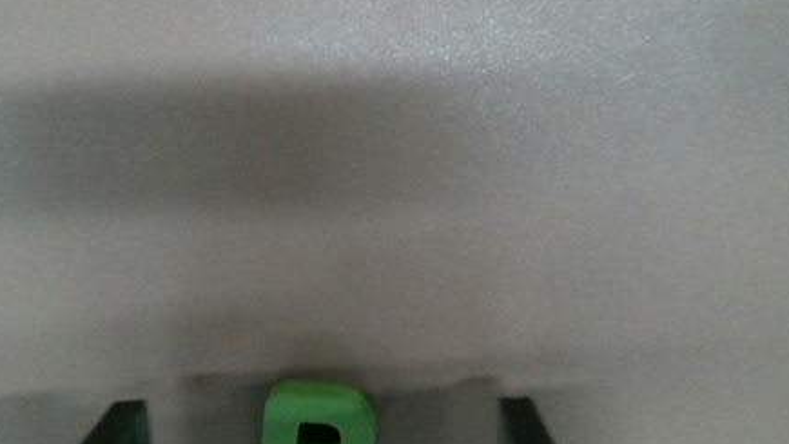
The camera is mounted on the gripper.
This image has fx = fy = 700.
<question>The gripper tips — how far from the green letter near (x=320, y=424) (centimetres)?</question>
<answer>0.6 centimetres</answer>
